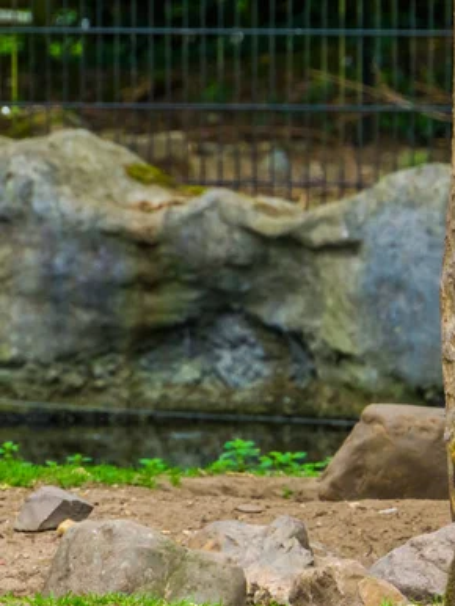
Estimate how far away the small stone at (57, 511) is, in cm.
1568.7
